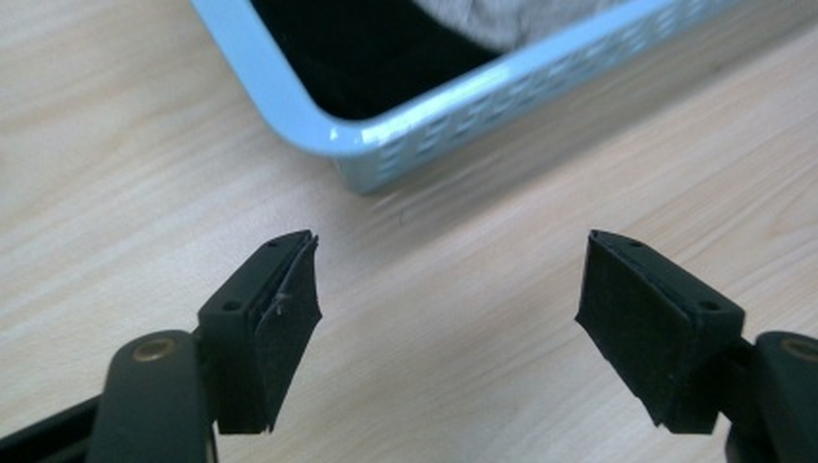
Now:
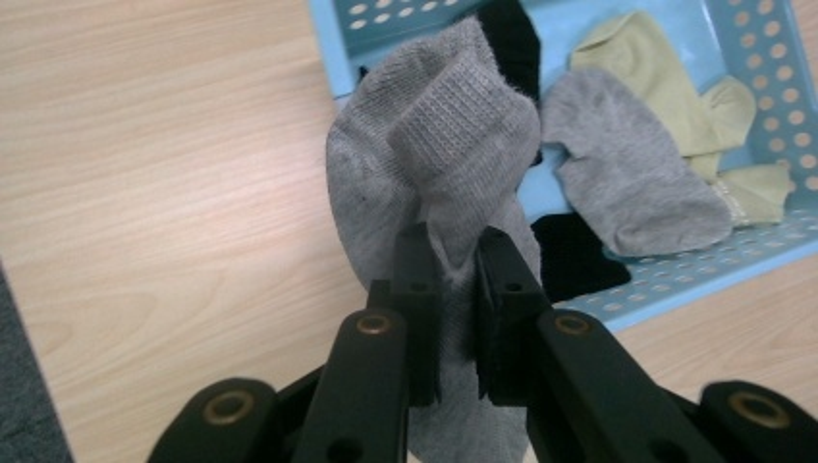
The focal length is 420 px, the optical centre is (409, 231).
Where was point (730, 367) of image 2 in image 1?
out of view
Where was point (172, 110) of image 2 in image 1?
out of view
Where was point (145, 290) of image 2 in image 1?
out of view
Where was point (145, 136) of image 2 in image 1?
out of view
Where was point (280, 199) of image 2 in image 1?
[87, 36]
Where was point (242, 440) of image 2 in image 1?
on the gripper
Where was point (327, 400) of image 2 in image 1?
on the gripper
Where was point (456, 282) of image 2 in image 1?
moved
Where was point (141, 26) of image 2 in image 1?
out of view
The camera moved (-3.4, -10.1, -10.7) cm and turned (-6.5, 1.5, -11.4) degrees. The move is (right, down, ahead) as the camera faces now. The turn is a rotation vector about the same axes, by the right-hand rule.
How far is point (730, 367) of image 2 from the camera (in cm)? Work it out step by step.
In image 1: out of view, so can't triangulate
Estimated depth ≈ 31.0 cm
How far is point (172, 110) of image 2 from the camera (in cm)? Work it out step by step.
In image 1: out of view, so can't triangulate
Estimated depth ≈ 25.0 cm
